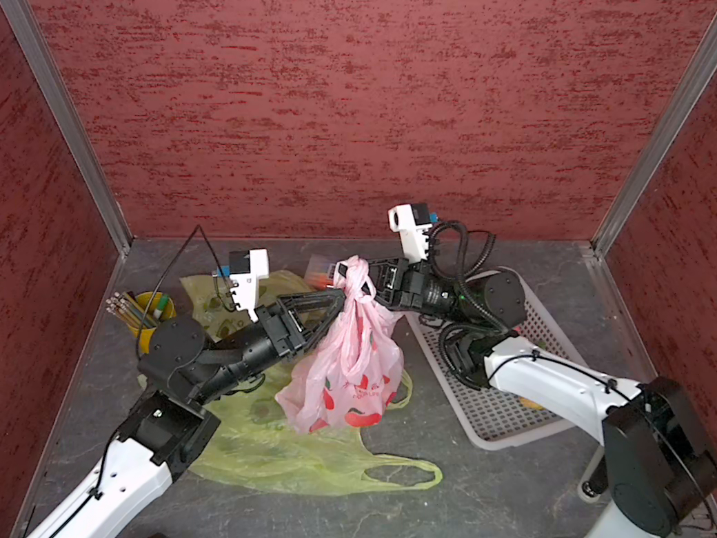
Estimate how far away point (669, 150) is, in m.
1.03
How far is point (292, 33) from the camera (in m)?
0.87
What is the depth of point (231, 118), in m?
1.00
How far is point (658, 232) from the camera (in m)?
1.06
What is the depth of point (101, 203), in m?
1.14
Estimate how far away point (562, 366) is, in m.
0.57
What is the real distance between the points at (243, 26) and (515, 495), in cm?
93.8
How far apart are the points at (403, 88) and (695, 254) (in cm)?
64.0
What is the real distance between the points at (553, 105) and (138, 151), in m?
0.86
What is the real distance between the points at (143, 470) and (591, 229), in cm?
115.7
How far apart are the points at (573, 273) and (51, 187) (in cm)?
114.7
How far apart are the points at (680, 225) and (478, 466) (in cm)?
62.9
